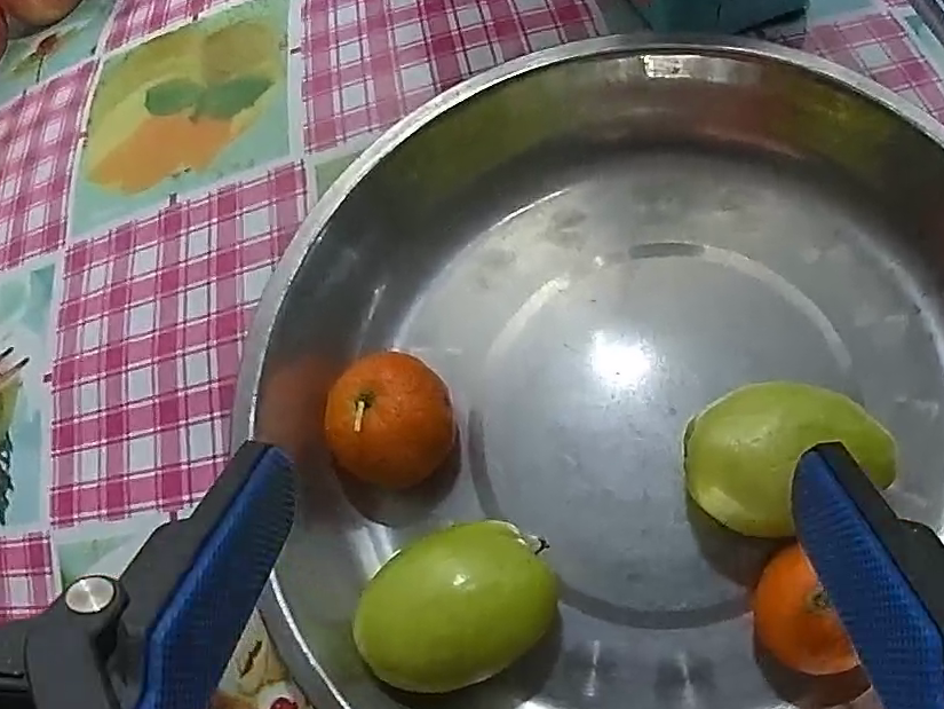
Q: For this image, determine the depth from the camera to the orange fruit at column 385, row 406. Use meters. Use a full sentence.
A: In camera coordinates, the orange fruit at column 385, row 406 has a depth of 0.177 meters.
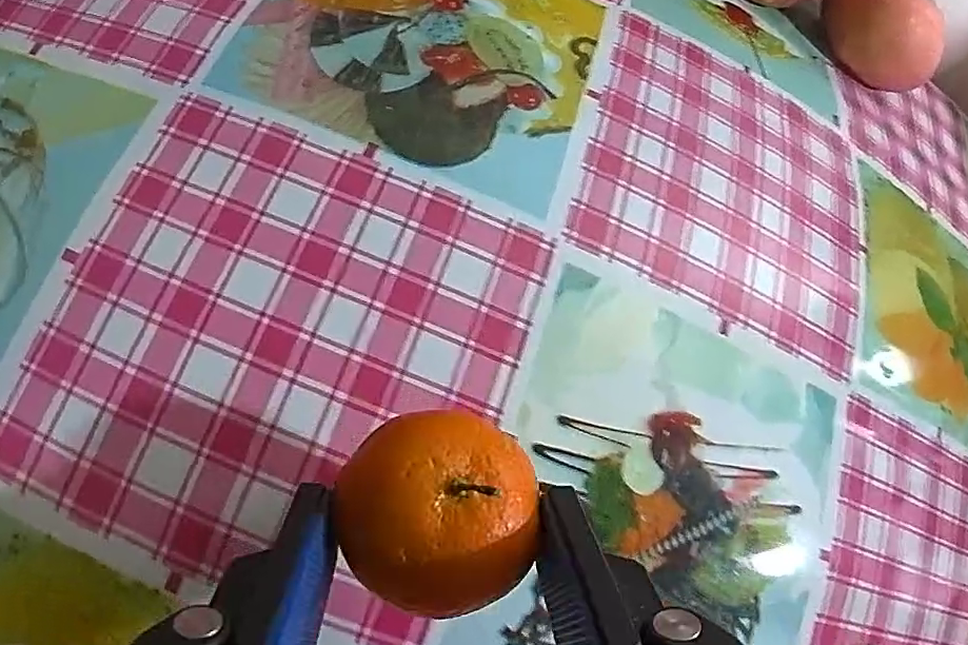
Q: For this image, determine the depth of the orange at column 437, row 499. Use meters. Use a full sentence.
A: In camera coordinates, the orange at column 437, row 499 has a depth of 0.104 meters.
